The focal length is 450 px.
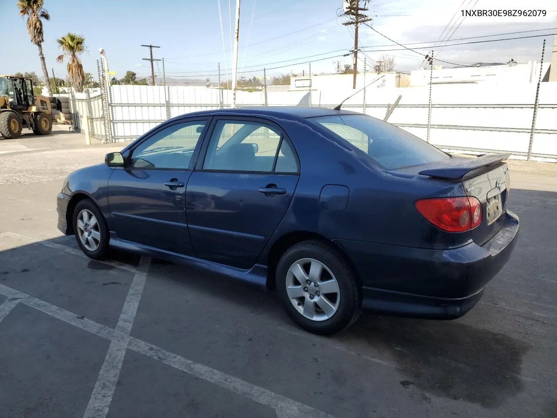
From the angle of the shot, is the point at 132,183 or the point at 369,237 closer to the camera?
the point at 369,237

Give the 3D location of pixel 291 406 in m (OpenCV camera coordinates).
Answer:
(0.07, 1.11, 2.52)

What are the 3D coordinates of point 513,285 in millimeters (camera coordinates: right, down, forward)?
(2184, 709, 4152)

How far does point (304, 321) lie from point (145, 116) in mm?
18722

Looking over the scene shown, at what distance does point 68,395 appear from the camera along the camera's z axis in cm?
260

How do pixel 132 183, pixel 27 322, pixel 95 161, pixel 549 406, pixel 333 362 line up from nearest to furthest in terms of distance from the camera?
pixel 549 406
pixel 333 362
pixel 27 322
pixel 132 183
pixel 95 161

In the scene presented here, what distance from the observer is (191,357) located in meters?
3.00

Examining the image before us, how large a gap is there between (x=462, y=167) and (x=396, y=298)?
0.95 meters

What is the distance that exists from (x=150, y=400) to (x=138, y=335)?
82cm

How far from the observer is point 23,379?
2760 mm

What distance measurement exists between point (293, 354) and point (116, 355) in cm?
120

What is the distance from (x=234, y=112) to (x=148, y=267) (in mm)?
1986

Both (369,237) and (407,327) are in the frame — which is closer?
(369,237)

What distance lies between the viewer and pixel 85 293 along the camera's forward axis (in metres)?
4.03

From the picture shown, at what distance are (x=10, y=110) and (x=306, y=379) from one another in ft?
81.1

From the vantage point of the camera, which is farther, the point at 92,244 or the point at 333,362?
the point at 92,244

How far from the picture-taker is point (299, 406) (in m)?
2.52

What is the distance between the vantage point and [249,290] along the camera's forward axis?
4.14m

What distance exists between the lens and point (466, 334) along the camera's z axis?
10.8ft

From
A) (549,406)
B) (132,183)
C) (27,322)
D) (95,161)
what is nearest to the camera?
(549,406)

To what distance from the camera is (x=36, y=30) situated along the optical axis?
38.1 m

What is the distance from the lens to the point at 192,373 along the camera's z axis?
2.82m

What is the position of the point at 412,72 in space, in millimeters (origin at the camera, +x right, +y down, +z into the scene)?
(11920, -12114, 39844)
